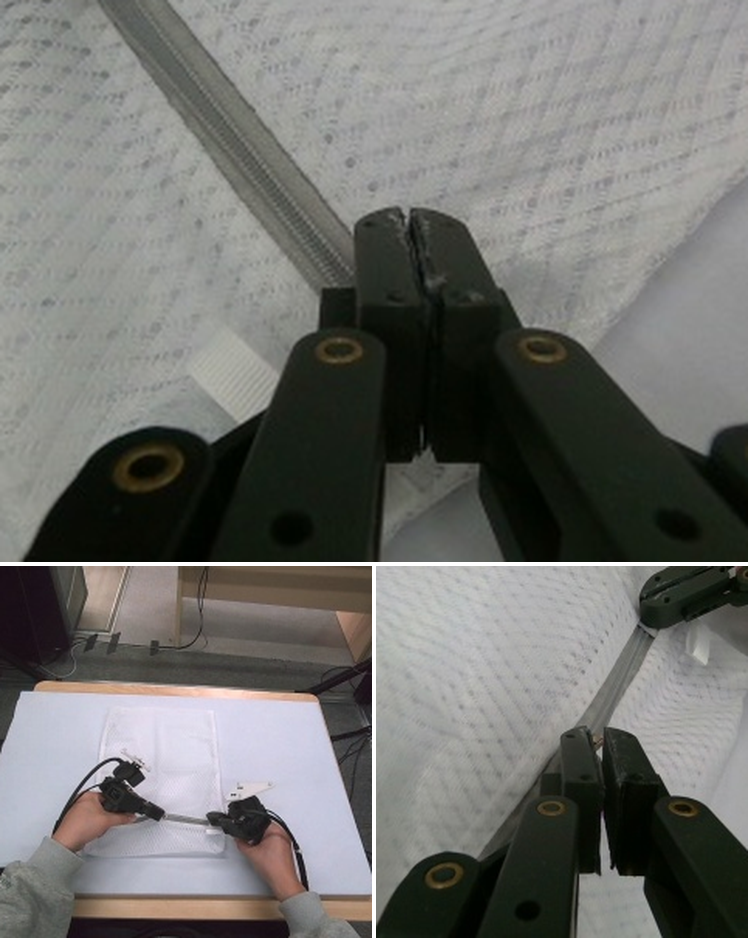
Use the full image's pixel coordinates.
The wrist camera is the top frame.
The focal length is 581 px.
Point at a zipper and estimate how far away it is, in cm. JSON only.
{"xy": [208, 105], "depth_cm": 12.7}
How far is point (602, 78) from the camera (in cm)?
12.6
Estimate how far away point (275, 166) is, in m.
0.12
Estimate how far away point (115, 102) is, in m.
0.13
